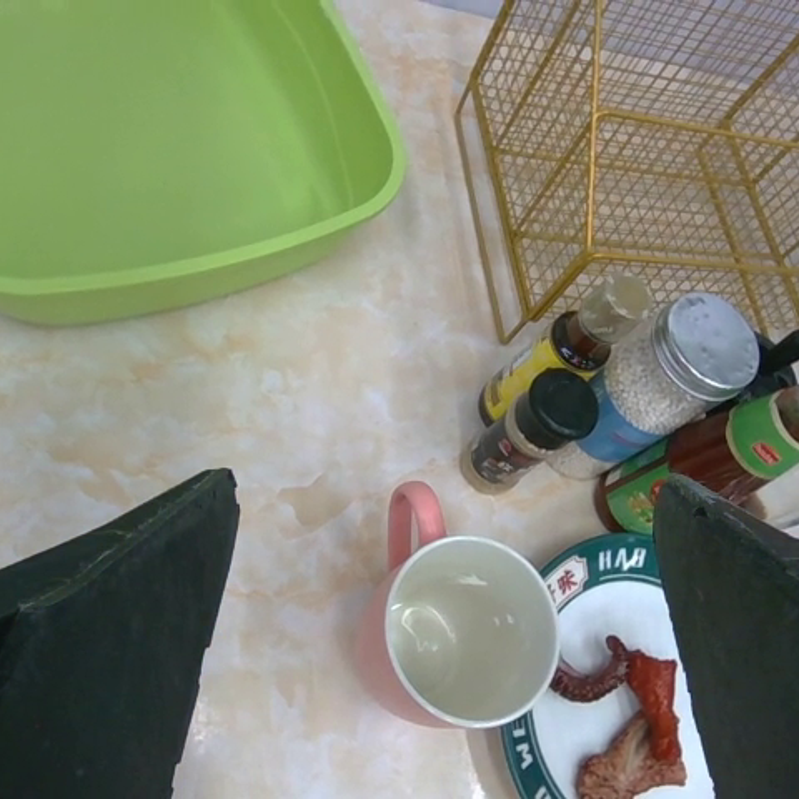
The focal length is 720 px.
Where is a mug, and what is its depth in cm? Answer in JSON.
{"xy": [458, 633], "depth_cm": 39.3}
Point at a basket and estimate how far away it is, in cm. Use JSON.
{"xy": [630, 183], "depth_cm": 62.4}
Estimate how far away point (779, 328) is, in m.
0.61
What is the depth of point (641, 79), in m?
0.70
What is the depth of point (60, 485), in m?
0.38
